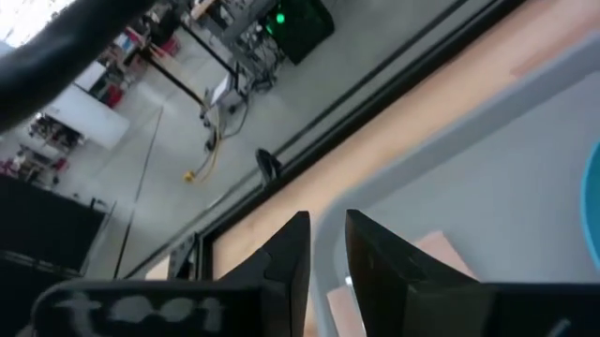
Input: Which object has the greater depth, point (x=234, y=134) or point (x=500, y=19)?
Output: point (x=234, y=134)
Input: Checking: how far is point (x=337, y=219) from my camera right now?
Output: around 326 millimetres
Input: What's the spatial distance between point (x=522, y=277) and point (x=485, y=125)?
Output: around 135 millimetres
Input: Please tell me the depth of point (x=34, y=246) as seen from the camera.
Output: around 3184 millimetres
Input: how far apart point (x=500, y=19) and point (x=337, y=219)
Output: around 298 millimetres
